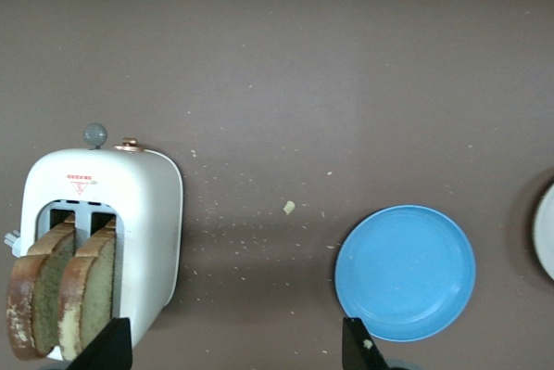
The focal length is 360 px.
Give the lateral move that would center the gripper on the white toaster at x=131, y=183. (in centimetres) Digits only. Use signs: + is left.
+11.8
Looking down the gripper's axis, how far ahead of the tips is the blue plate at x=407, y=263? (in centimetres) Digits only.
35.1
What distance is the slice at x=36, y=275 from the robot's fingertips? (in centimetres) Digits only.
22.1
What is the depth value of the white toaster? (in centimetres) Digits only.
35.4
In this picture, the blue plate is left of the gripper or right?
right
In the camera on the hand, the white toaster is how much up or down from the gripper center line? (in centimetres) Digits only. Use signs: + is up.
+5.2
